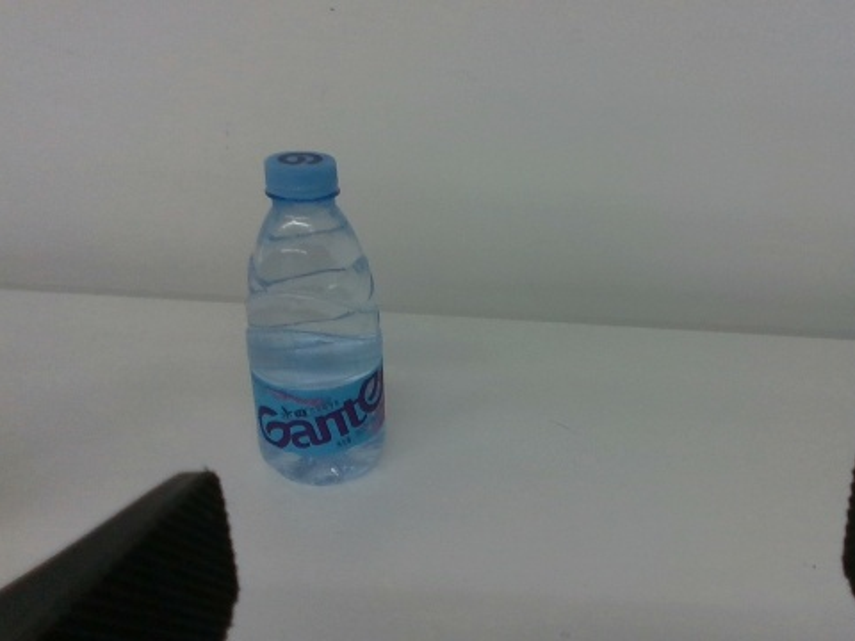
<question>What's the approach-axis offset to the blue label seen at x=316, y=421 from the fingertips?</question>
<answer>In the pointing direction, the distance still to close between the jaws and the blue label seen at x=316, y=421 is 26.4 cm.</answer>
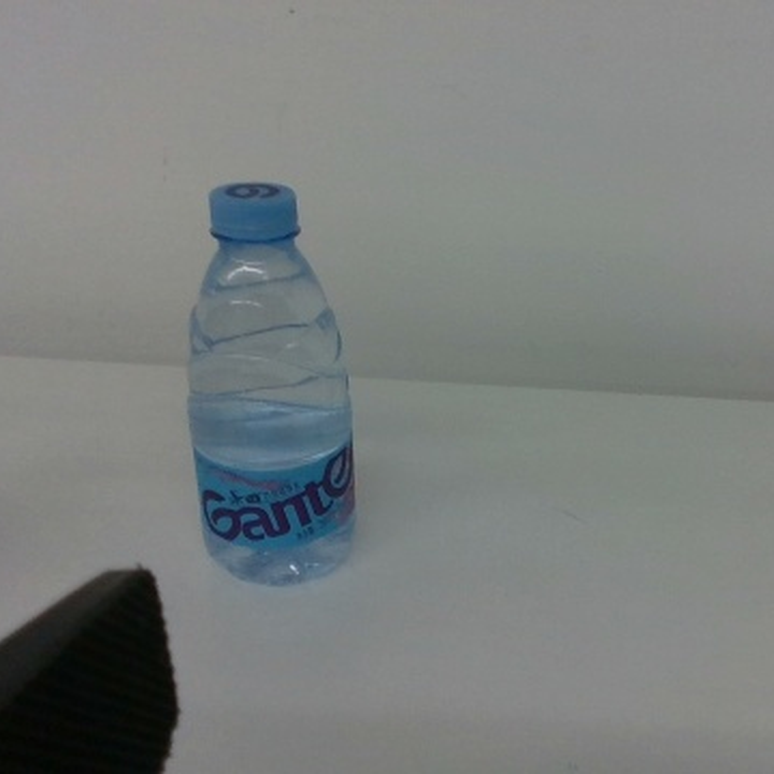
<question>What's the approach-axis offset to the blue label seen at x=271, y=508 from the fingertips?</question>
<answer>In the pointing direction, the distance still to close between the jaws and the blue label seen at x=271, y=508 is 26.3 cm.</answer>
